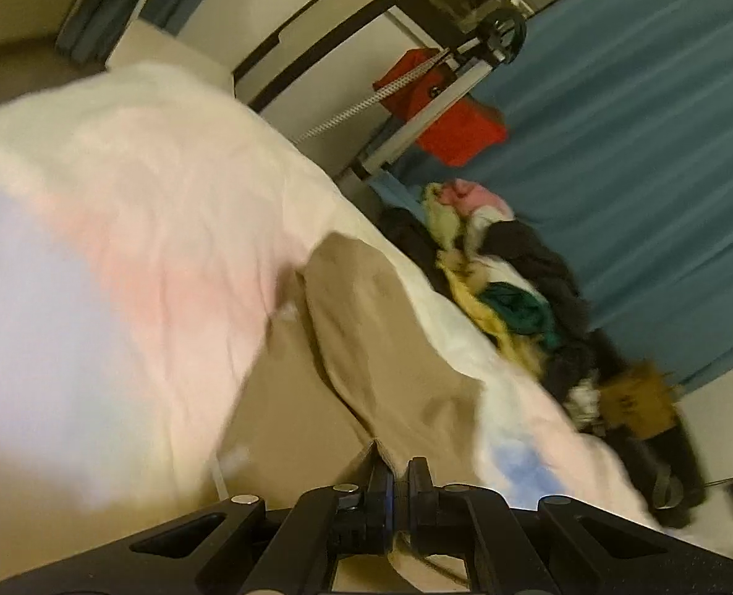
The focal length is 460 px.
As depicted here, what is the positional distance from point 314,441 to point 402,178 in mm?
1302

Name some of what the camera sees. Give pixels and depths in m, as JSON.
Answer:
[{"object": "tan garment", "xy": [371, 347], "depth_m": 0.383}]

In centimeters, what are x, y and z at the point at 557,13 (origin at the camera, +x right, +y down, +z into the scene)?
(56.3, -91.6, 117.5)

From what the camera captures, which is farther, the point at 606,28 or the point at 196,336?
the point at 606,28

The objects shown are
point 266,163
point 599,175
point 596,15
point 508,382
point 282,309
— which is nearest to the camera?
point 282,309

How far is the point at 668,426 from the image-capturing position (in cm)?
152.3

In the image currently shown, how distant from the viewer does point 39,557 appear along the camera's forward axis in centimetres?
16.0

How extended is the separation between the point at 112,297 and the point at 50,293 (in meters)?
0.048

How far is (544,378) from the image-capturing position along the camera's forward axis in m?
1.281

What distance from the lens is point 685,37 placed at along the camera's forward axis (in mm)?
1116

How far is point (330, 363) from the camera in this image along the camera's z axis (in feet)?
1.218

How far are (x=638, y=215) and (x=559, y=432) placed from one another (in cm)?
117.6

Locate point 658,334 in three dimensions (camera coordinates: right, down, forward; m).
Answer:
(1.237, 0.122, 1.704)

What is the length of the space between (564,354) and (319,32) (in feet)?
3.718

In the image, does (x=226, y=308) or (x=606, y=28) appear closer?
(x=226, y=308)

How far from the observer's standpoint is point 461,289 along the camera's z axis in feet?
4.062

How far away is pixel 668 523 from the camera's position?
118.8cm

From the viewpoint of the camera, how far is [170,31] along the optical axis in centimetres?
144.3
